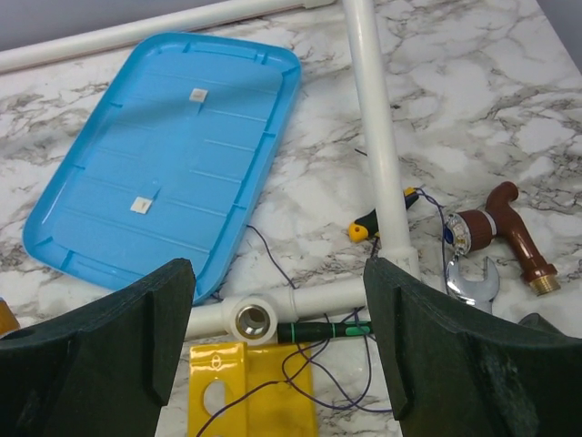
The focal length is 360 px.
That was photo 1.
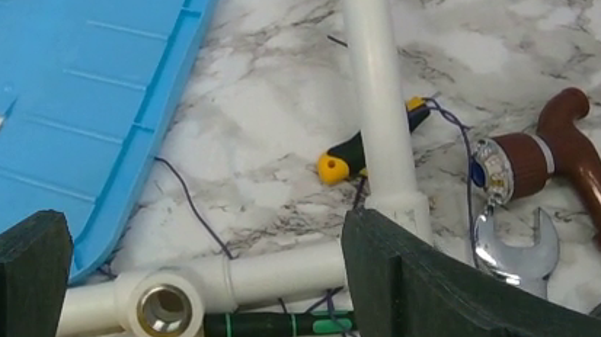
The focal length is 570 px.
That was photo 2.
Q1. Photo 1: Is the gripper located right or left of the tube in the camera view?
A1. left

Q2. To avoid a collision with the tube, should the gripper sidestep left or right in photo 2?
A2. left

